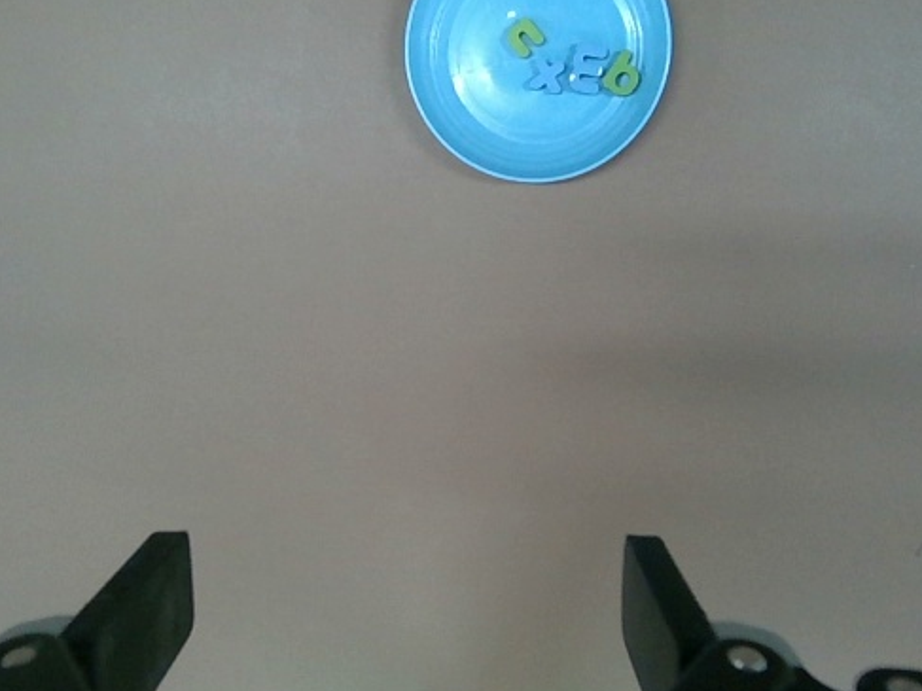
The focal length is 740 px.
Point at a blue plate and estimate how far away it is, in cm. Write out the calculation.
Location: (536, 35)
Edge pixels: (406, 44), (671, 44)
Size in the image = 671 - 406 = 265 px
Physical size ~ 19.9 cm
Depth = focal length * physical size / size in the image = 740 * 19.9 / 265 = 55.6 cm
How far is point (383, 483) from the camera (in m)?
0.652
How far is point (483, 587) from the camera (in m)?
0.663
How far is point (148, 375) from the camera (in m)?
0.650
